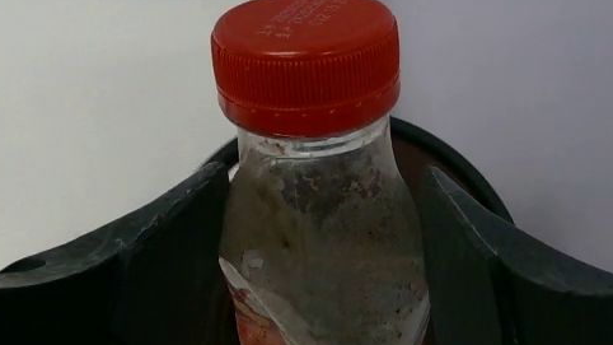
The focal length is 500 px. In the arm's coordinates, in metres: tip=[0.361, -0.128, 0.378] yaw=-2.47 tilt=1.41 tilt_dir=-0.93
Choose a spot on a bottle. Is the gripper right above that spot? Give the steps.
Bottle: pixel (323, 257)
Going straight down, the gripper lands at: (322, 177)
Error right in the picture ~ -0.002 m
Error up in the picture ~ -0.029 m
Picture right, in the arm's axes = (cos(yaw), sin(yaw)) = (cos(-2.47), sin(-2.47)) = (-0.783, -0.622)
Picture up, in the arm's axes = (-sin(yaw), cos(yaw)) = (0.622, -0.783)
Move = error right * picture right + error up * picture up = -0.002 * (-0.783, -0.622) + (-0.029) * (0.622, -0.783) = (-0.016, 0.024) m
Target = tip + move = (0.361, -0.128) + (-0.016, 0.024) = (0.345, -0.104) m
Length of the move = sqrt((-0.016)**2 + 0.024**2) = 0.029 m
Lined up (within 0.02 m)? 0.029 >= 0.02, so no
